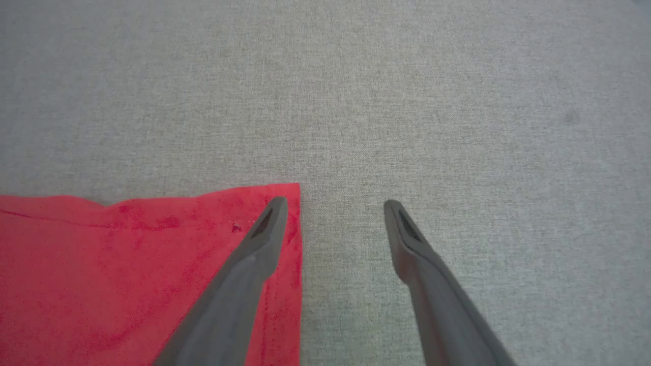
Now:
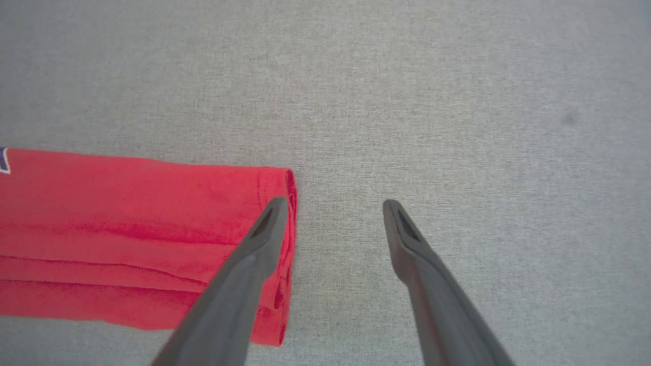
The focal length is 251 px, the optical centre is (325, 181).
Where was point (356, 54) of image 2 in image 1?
[372, 200]
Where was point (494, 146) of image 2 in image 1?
[570, 331]
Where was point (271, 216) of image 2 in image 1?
on the gripper
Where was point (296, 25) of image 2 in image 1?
[285, 155]
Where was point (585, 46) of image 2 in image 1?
out of view
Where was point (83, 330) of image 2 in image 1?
out of view
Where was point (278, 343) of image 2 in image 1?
out of view
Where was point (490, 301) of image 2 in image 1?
out of view
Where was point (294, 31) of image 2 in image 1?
[283, 166]
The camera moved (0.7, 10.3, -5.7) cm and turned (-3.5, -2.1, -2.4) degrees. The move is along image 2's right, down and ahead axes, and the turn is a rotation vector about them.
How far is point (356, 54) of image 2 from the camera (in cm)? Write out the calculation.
Same point in image 1: (372, 200)
Lens distortion: small
With the camera's turn undone = (372, 200) rotated by (3.5, 2.1, 2.4) degrees = (381, 187)
Parallax in y = 187 - 54 = 133 px
Pixels from centre = 187 - 181 = 6 px
Depth = (focal length * move down - pixels from centre * move ahead) / parallax = (251 * 10.3 - 6 * (-5.7)) / 133 = (2585.3 - (-34.2)) / 133 = 2619.5 / 133 = 19.7 cm
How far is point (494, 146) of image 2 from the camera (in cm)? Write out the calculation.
Same point in image 1: (570, 331)
Lens distortion: too large to triangulate
Estimated depth ~ 18.1 cm
